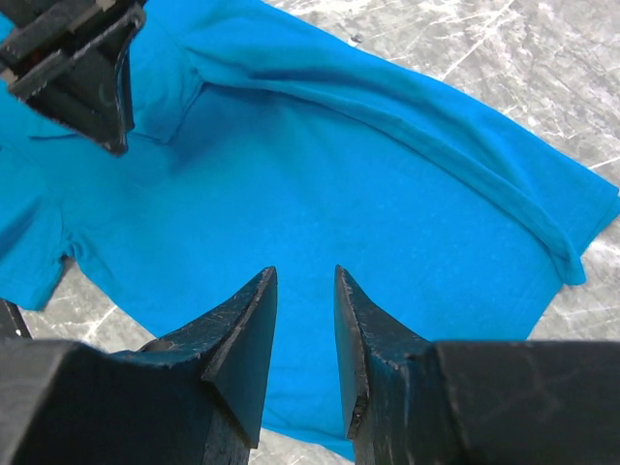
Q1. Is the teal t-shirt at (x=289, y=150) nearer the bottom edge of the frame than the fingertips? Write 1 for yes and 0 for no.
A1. 0.

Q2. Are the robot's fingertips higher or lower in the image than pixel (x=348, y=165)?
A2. In the image, the robot's fingertips appear lower than pixel (x=348, y=165).

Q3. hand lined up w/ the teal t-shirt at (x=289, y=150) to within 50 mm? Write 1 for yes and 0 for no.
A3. 0

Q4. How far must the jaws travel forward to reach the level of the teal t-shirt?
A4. 204 mm from the fingertips.

